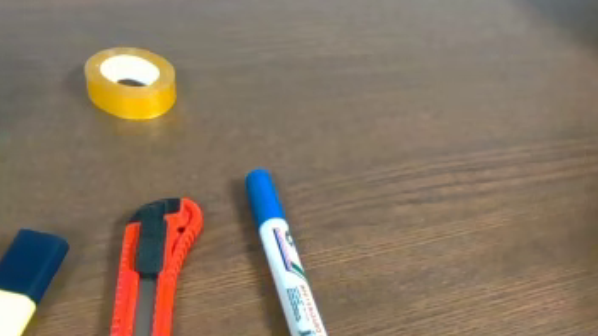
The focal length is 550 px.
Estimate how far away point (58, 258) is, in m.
0.251
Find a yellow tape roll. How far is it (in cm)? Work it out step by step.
Position in the image: (129, 75)
Edges: (87, 84), (174, 84)
Size in the image = 174 - 87 = 87 px
Real size ≈ 5.3 cm
Depth = focal length × real size / size in the image = 550 × 5.3 / 87 = 33.5 cm
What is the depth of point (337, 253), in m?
0.295
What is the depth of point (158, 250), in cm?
26.2
